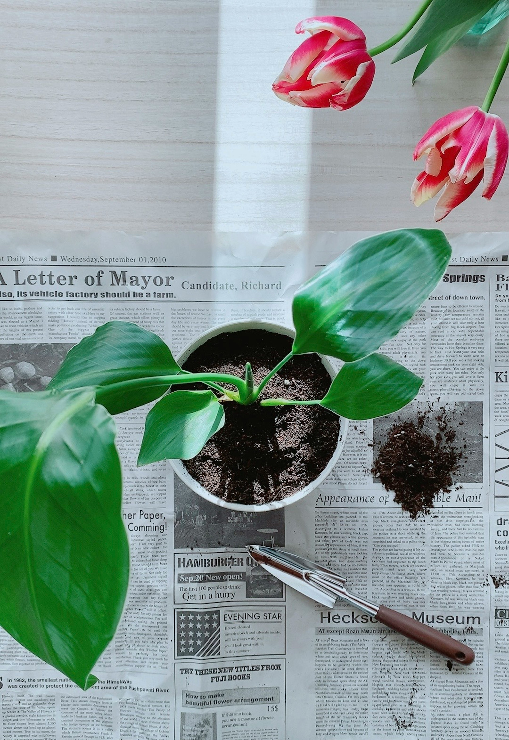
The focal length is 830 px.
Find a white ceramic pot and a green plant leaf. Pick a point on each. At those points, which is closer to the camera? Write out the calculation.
White ceramic pot: pixel (288, 498), depth ≈ 67.8 cm
Green plant leaf: pixel (367, 292), depth ≈ 55.5 cm
Compare the depths: 55.5 < 67.8
Answer: green plant leaf
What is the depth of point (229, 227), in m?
0.762
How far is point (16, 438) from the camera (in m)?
0.484
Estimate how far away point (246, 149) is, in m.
0.758
